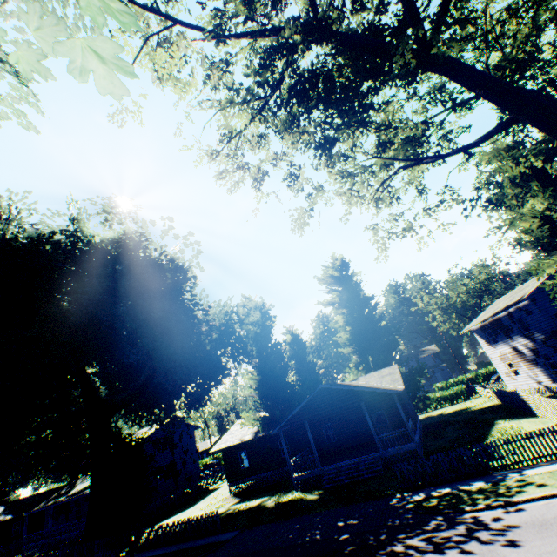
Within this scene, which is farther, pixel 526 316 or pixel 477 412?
pixel 477 412

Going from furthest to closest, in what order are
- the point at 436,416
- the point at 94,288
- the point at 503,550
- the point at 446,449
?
the point at 436,416
the point at 94,288
the point at 446,449
the point at 503,550

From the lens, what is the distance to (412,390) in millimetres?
34250

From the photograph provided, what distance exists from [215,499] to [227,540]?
15.8m

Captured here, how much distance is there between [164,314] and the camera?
2323 centimetres

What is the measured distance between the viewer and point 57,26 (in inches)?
108

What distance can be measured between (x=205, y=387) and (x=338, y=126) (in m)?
33.2

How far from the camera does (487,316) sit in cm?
2936

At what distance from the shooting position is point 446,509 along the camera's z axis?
1130cm

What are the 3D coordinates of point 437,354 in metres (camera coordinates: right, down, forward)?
(41.45, 19.88, 72.69)

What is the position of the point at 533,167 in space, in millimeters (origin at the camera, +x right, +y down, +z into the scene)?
(13768, -6001, 15062)

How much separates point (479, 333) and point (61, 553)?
4528cm

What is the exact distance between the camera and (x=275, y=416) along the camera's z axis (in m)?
29.8

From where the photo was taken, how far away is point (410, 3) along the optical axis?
5148mm

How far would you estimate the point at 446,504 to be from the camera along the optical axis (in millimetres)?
11727

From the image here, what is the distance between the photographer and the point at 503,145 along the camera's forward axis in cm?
1662

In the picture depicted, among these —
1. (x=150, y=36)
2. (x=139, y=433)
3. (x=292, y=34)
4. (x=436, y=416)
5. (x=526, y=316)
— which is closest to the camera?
(x=292, y=34)

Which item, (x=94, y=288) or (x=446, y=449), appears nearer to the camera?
(x=446, y=449)

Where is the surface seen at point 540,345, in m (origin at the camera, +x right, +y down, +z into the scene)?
(23.51, 5.97, 24.95)

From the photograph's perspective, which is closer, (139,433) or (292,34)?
(292,34)

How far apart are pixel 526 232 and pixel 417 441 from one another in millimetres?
15237

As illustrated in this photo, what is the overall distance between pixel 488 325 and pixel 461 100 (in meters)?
30.8

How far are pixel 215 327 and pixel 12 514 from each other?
46685 millimetres
